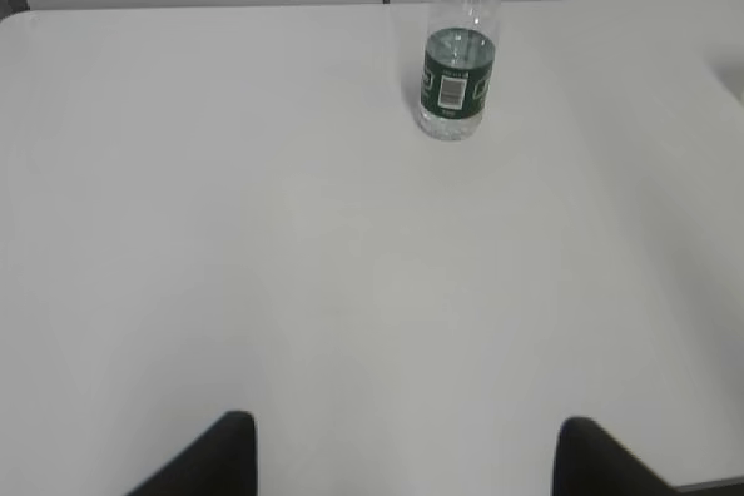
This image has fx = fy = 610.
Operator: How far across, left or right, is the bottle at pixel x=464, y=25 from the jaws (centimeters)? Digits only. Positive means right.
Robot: 4.4
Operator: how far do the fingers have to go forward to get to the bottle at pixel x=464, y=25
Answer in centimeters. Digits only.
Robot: 42.1
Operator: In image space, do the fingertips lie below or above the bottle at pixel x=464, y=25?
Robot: below
